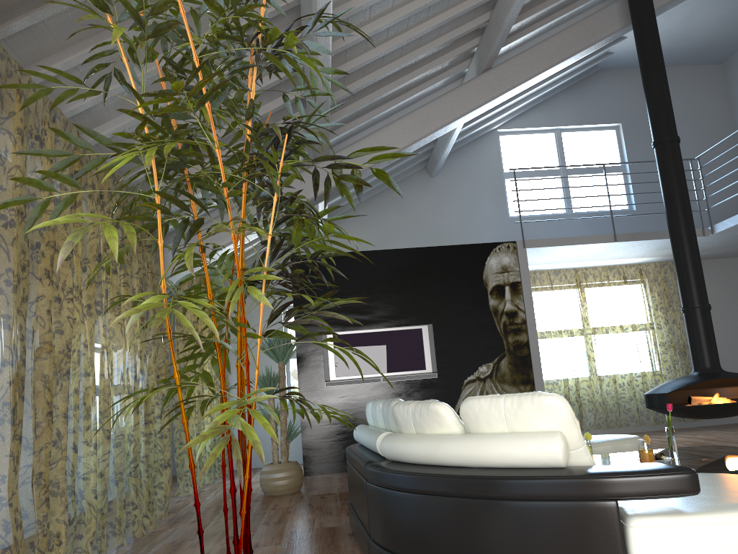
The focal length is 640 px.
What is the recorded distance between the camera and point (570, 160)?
10.3 m

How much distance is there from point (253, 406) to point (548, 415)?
42.2 inches

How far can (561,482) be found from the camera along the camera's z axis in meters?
2.12

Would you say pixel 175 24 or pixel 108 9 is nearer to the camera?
pixel 175 24

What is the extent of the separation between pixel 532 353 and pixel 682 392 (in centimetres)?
194

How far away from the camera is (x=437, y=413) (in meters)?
2.66

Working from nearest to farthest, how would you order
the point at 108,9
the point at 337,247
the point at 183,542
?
the point at 108,9 < the point at 183,542 < the point at 337,247

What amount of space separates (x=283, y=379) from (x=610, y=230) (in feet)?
20.1

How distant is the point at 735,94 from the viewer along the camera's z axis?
34.1 ft

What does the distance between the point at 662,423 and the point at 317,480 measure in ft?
33.7

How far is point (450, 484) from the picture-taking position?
2.38 meters

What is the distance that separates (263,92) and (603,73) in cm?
737

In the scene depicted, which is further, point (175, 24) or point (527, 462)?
point (527, 462)

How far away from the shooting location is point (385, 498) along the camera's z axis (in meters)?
2.74

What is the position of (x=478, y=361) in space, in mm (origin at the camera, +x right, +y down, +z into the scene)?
(1321, 1016, 7732)

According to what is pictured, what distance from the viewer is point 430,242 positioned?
9.72 metres

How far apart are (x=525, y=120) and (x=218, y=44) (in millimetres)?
8839

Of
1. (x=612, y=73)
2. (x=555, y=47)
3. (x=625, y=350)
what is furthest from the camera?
(x=625, y=350)

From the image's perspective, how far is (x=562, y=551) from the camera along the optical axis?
82.3 inches

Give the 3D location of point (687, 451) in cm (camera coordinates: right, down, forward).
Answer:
(206, 113, 413)

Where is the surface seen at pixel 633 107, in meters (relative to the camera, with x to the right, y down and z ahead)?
(4.31, -2.75, 10.40)

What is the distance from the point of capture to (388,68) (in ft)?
19.4

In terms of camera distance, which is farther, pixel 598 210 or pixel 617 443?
pixel 598 210
